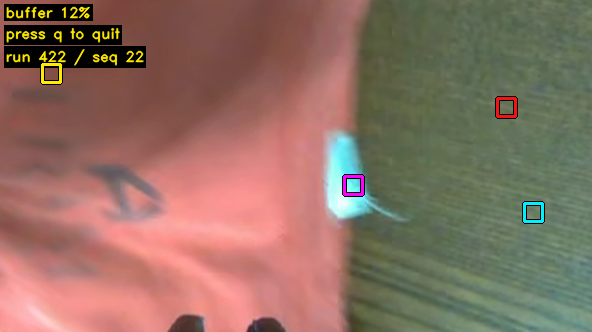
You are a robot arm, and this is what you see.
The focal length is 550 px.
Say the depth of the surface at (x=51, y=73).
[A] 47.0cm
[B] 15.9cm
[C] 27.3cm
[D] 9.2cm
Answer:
C
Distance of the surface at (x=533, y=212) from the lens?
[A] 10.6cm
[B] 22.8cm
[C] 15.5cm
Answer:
B
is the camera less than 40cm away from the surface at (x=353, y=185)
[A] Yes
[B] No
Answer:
A
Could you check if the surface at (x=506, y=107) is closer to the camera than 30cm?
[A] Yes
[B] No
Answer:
A
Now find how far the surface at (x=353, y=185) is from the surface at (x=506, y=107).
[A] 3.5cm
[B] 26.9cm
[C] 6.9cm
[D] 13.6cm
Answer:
C
